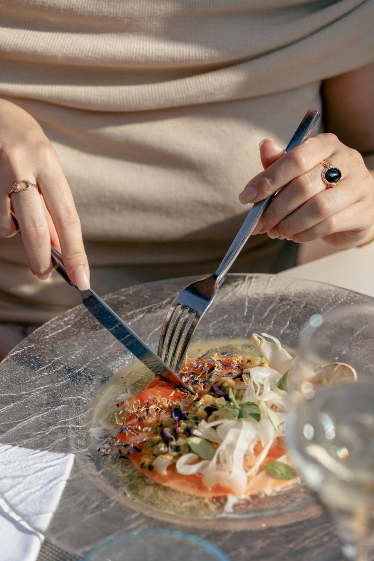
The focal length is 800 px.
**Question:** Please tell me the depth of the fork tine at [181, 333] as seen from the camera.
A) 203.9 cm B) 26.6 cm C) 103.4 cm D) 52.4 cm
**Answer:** D

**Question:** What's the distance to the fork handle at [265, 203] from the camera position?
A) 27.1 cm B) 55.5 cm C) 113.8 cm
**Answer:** B

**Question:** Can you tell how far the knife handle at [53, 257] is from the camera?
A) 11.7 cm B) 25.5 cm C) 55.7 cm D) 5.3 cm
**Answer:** C

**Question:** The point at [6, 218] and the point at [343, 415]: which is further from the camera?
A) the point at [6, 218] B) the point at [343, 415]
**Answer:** A

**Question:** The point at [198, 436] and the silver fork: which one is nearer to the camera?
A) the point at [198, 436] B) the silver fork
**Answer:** A

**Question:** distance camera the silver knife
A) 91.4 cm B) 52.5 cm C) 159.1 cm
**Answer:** B

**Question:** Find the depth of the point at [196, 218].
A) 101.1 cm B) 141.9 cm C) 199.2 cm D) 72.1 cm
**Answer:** D

